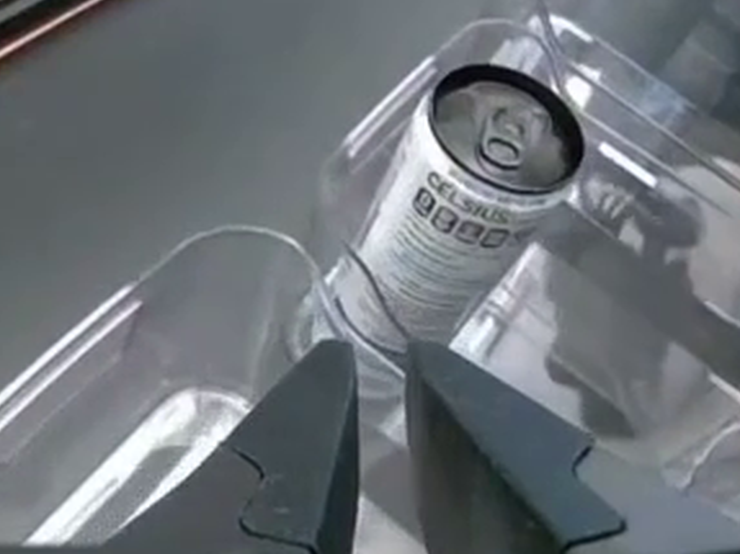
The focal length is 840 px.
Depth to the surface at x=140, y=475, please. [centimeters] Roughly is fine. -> about 34 cm
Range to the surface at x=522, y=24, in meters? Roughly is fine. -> about 0.57 m
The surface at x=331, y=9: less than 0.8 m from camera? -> yes
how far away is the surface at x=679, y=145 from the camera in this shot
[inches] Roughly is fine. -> about 22 in
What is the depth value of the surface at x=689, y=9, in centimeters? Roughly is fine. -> about 64 cm
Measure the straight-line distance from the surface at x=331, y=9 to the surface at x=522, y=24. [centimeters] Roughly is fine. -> about 13 cm
